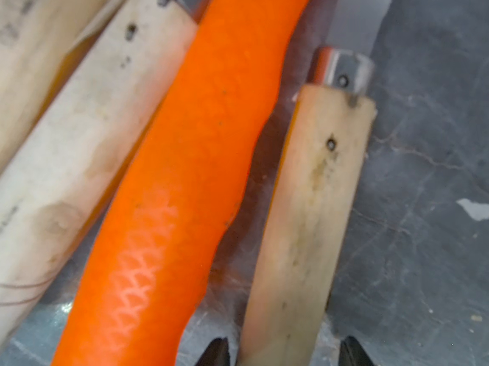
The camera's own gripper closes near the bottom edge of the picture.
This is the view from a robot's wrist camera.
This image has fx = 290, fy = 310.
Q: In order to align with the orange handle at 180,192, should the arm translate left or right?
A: Left for the orange handle at 180,192.
